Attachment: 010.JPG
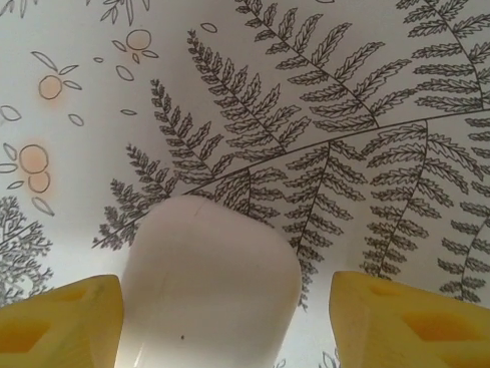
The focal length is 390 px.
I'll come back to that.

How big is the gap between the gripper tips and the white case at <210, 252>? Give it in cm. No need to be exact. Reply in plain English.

About 1 cm from the white case at <210, 252>.

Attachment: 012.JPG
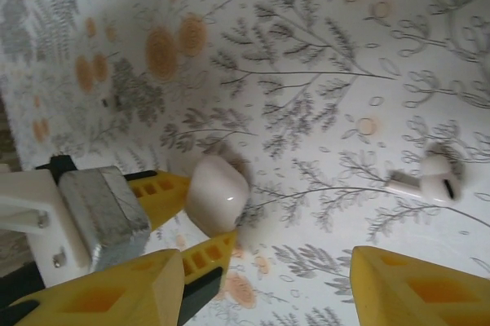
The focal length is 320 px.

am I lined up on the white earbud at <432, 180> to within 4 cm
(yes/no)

No.

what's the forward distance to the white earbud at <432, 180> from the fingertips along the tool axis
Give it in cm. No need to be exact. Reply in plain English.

Approximately 4 cm.

